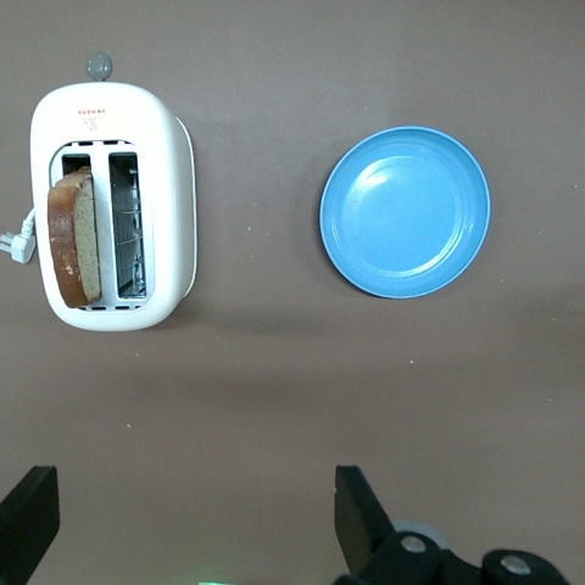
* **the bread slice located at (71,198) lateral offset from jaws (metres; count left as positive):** +0.108
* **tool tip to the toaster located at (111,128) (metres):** 0.328
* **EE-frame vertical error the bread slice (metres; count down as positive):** -0.120
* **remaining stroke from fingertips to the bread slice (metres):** 0.202
